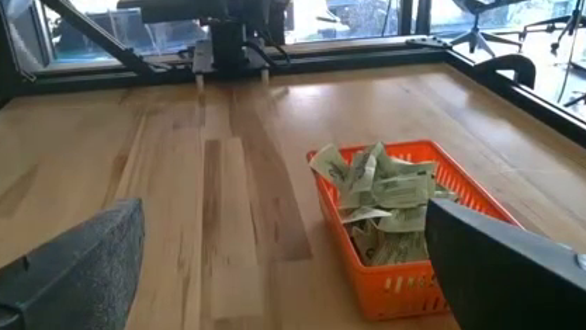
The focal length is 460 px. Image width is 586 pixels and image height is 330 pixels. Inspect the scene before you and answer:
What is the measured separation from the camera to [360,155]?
0.379 m

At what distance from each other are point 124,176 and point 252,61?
0.345 metres

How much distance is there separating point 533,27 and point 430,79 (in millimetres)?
3210

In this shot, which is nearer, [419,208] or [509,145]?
[419,208]

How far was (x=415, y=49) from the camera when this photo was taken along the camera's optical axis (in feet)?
2.651

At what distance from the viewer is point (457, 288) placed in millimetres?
99

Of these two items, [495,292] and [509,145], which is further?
[509,145]

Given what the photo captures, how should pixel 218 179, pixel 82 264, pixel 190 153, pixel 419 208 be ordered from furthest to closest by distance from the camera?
pixel 190 153 > pixel 218 179 > pixel 419 208 > pixel 82 264

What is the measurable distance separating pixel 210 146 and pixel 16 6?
0.434m

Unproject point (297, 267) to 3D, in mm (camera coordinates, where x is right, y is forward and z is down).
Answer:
(2, 357, 78)

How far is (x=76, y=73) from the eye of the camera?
2.383ft

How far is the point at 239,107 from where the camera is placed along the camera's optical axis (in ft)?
2.061

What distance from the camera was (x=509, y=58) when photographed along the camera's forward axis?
0.687 meters

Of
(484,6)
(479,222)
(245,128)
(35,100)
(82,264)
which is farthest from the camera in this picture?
(484,6)

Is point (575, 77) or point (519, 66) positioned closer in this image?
point (519, 66)

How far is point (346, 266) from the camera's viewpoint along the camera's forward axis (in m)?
0.359

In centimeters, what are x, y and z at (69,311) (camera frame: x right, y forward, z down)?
(-3.5, 6.9, 2.3)

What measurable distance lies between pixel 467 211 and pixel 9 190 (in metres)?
0.478

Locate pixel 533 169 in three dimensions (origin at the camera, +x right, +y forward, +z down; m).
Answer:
(0.238, 0.482, 0.003)

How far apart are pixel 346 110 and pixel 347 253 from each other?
0.343 meters

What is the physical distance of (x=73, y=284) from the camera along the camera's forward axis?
0.230 feet

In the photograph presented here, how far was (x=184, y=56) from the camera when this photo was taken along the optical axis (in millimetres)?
787

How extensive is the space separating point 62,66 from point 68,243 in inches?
30.87
